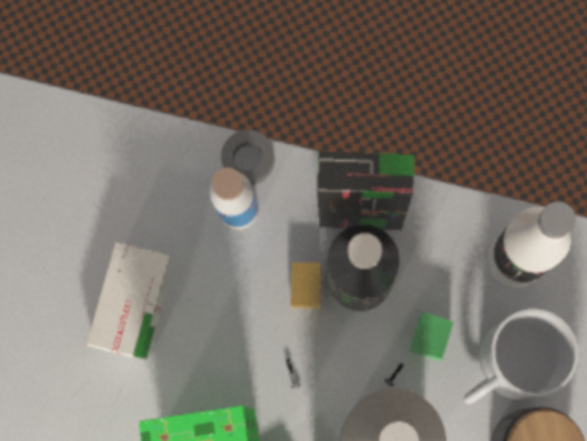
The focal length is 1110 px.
[request] Give me the range from the camera to the spot at pixel (431, 165). Tell me briefly.
[reply] 216.0 centimeters or so.
[request] From the camera, how far is the mug near (527, 357)? Tell me briefly.
[reply] 116.4 centimeters, roughly.
[request] What's the camera's distance to the bottle near (531, 243)? Answer in a sentence.
[reply] I'd say 101.7 centimeters.
[request] Depth reading at the box near (364, 189)? Tell me briefly.
[reply] Close to 101.7 centimeters.
[request] What's the depth to the spot at pixel (337, 206)? Tell me briefly.
[reply] Approximately 108.9 centimeters.
[request] What's the range from the camera to the spot at pixel (334, 138)? Tell me briefly.
[reply] About 217.8 centimeters.
[request] What is the depth value of the spot at pixel (169, 409)? Answer in a sentence.
[reply] The camera is 117.2 centimeters from the spot at pixel (169, 409).
